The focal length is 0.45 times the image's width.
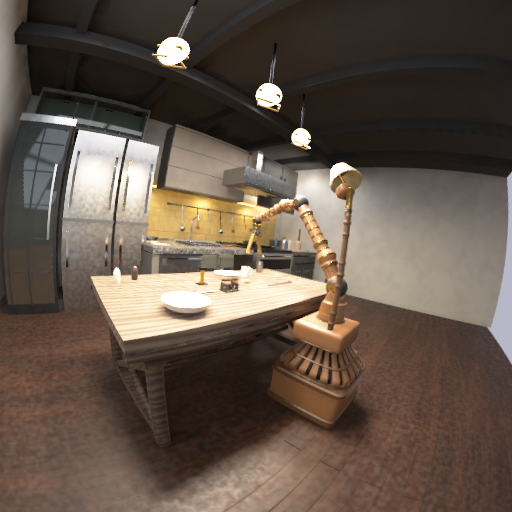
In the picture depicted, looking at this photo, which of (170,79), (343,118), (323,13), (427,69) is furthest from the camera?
(343,118)

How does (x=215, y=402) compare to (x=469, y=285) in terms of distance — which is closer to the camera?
(x=215, y=402)

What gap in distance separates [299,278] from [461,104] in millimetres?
3099

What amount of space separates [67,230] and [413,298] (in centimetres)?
631.4

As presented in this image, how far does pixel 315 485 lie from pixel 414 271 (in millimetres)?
4805

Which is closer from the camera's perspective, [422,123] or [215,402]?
[215,402]

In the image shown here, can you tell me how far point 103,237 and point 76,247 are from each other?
1.302ft

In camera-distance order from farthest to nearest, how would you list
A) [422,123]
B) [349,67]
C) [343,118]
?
[343,118] → [422,123] → [349,67]

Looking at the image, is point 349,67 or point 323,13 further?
point 349,67

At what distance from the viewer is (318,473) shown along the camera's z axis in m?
0.824

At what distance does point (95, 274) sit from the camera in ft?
8.190

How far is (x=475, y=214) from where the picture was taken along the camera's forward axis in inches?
125.83

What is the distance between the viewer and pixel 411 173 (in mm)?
4184

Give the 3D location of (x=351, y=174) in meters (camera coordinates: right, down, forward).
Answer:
(0.595, -0.508, 1.284)

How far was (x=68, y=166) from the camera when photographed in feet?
8.613

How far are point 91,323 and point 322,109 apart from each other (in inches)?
167.49

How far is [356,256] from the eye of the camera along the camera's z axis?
521.6 cm

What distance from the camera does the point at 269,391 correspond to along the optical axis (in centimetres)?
150.9

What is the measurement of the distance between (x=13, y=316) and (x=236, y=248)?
11.840 ft

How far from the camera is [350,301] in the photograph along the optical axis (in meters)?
4.720

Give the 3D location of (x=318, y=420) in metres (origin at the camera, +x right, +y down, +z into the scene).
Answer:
(0.414, 1.091, 1.210)

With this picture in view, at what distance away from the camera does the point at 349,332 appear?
128.5 centimetres

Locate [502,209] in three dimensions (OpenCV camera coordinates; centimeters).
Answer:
(514.5, -97.1, 270.8)
